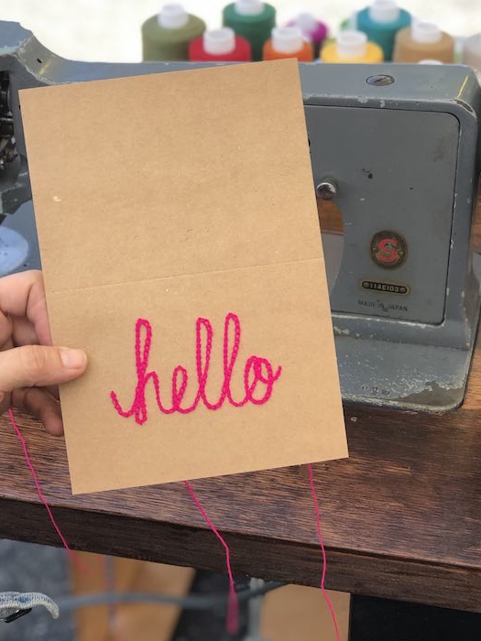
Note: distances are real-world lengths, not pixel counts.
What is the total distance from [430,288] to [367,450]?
0.63 feet

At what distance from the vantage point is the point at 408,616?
1068 millimetres

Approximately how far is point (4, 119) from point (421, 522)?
0.58m

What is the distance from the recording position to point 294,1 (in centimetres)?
426

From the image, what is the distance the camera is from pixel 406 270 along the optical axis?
3.97 ft

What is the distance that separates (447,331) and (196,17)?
663 mm

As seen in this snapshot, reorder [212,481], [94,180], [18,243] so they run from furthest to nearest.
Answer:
[18,243] → [212,481] → [94,180]

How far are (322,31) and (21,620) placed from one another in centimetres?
127

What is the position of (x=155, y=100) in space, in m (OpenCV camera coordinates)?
(-0.07, -0.17, 0.92)

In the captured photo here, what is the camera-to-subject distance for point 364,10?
1693mm

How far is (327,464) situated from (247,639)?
742 mm

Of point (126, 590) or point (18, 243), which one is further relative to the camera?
point (126, 590)

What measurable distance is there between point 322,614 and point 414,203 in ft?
3.41

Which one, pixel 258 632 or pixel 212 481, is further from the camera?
pixel 258 632

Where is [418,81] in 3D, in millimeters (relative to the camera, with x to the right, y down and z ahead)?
(171, -229, 1126)

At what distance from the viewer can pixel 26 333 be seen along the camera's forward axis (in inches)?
40.8

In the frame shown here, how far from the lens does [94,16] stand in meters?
4.26

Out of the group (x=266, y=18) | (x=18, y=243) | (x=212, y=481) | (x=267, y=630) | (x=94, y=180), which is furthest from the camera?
(x=267, y=630)

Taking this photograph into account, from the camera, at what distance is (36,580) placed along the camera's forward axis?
2327 millimetres

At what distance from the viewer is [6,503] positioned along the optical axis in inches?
43.1

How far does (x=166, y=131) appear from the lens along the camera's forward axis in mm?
922

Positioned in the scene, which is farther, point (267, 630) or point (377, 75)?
point (267, 630)

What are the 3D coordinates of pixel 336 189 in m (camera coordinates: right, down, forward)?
(0.10, -0.13, 1.17)
